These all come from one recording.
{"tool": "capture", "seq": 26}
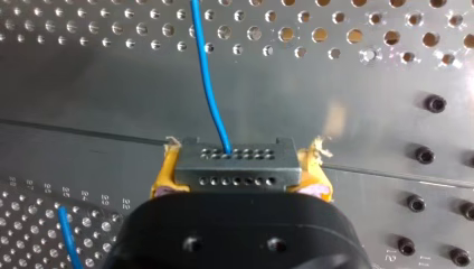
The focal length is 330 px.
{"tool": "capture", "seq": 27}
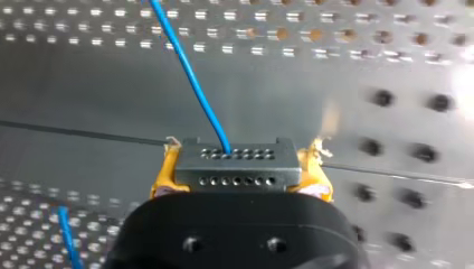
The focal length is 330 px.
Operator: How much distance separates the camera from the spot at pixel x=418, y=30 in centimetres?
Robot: 18.8cm
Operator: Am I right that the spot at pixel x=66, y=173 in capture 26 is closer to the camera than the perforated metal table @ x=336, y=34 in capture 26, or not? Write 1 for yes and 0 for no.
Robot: 0
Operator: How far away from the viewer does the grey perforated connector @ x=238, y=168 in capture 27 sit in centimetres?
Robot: 11.4cm
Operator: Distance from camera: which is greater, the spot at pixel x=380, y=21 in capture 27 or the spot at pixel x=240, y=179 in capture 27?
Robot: The spot at pixel x=380, y=21 in capture 27
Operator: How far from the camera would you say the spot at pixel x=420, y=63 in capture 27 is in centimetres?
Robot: 19.2cm
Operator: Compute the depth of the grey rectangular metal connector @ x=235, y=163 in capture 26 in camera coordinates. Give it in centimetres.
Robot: 11.6cm
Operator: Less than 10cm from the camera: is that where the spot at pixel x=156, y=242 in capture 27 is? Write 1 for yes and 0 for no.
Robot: 1
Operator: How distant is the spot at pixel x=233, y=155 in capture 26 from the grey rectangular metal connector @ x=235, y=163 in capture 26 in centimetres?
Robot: 0.6cm
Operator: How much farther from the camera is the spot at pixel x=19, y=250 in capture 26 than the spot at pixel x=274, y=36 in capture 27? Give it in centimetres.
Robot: 11.7cm
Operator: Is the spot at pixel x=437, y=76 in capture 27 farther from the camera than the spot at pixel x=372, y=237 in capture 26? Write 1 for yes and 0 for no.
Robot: 0
